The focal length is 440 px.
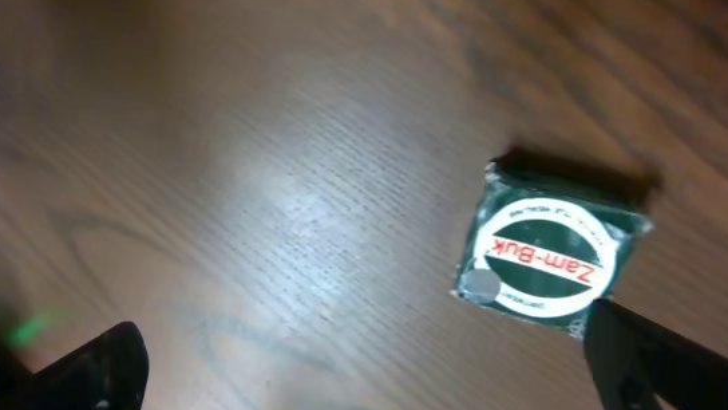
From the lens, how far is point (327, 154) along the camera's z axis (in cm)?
22.3

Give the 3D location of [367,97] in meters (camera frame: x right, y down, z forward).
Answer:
(0.002, -0.052, 0.208)

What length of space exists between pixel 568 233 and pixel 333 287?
0.13 metres

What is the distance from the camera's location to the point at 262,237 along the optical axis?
25.0 centimetres

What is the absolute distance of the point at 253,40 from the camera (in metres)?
0.21

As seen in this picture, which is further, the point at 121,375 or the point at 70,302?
the point at 70,302

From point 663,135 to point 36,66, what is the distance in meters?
0.34

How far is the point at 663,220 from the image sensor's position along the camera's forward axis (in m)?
0.19

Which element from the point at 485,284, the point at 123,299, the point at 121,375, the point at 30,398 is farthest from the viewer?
the point at 123,299

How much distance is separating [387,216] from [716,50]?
6.01 inches

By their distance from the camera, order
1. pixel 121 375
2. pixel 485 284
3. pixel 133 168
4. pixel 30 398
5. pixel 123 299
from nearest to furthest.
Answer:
pixel 30 398 → pixel 121 375 → pixel 485 284 → pixel 133 168 → pixel 123 299

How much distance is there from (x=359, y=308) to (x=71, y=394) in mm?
185

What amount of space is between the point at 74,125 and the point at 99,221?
63 mm

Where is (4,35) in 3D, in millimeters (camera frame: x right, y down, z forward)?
(-217, -102, 251)

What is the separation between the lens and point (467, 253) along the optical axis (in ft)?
0.64

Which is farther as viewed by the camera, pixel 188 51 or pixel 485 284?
pixel 188 51

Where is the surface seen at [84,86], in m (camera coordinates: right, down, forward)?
(-0.165, -0.070, 0.248)

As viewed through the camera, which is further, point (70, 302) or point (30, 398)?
point (70, 302)

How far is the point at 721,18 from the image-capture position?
16.5 centimetres

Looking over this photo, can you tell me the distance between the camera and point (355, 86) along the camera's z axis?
208 millimetres

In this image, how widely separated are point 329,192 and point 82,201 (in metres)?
0.17

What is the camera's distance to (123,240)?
277mm

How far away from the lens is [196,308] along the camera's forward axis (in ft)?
0.92
